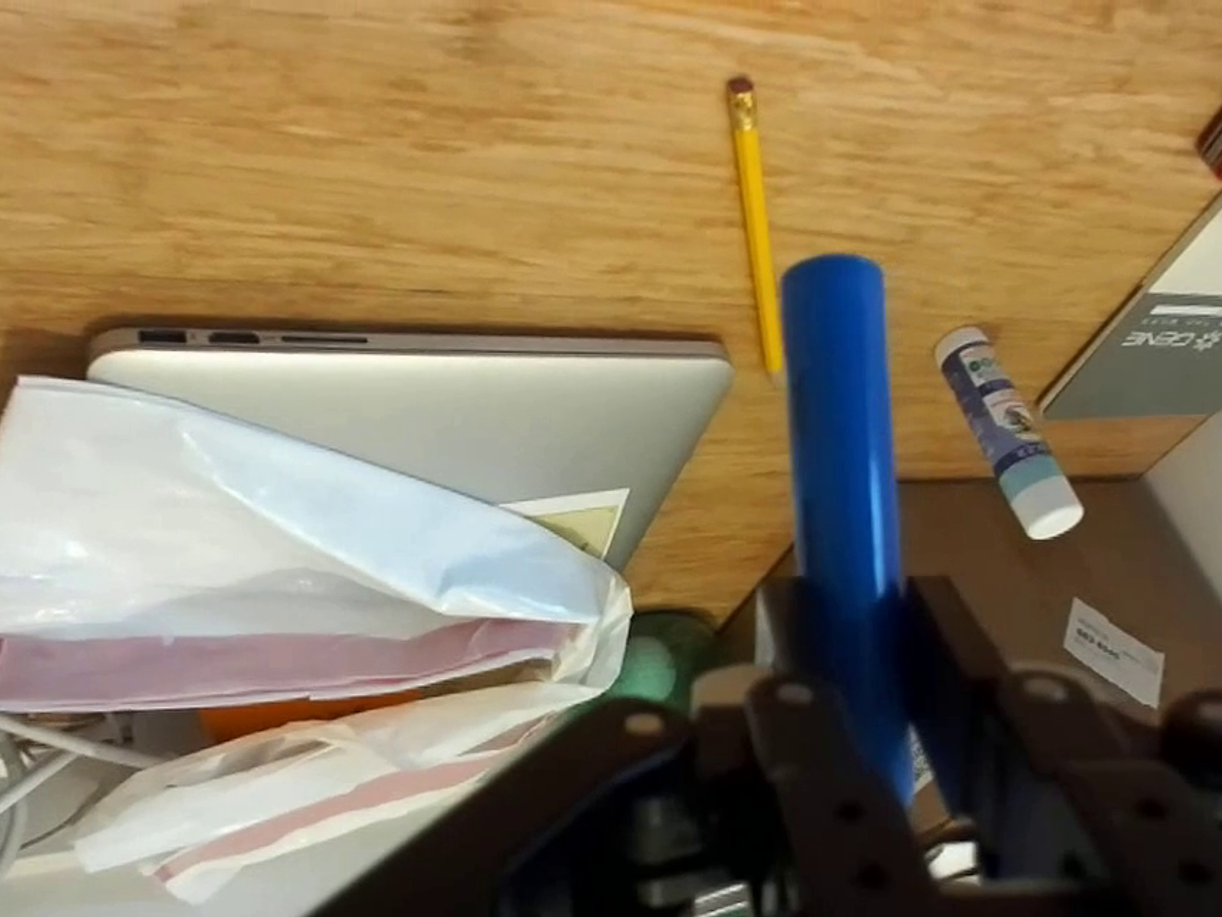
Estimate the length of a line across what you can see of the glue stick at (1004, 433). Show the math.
Physical size ≈ 9.5 cm
Edges: (949, 334), (1061, 534)
Size in the image = sqrt((1061 - 949)^2 + (534 - 334)^2) = 229 px
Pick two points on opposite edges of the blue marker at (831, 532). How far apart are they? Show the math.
Physical size ≈ 1.5 cm
Edges: (796, 535), (898, 529)
Size in the image = sqrt((898 - 796)^2 + (535 - 529)^2) = 102 px
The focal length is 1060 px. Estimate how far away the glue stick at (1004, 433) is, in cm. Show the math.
Distance = focal length * physical size / size in the image = 1060 * 9.5 / 229 = 44.0 cm
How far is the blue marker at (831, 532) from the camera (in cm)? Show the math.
Distance = focal length * physical size / size in the image = 1060 * 1.5 / 102 = 15.6 cm
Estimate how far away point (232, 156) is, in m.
0.275
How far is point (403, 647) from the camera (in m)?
0.415
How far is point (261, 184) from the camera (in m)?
0.285
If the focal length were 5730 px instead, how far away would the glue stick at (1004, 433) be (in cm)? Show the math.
Distance = focal length * physical size / size in the image = 5730 * 9.5 / 229 = 237.7 cm
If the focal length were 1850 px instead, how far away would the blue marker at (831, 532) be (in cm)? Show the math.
Distance = focal length * physical size / size in the image = 1850 * 1.5 / 102 = 27.2 cm
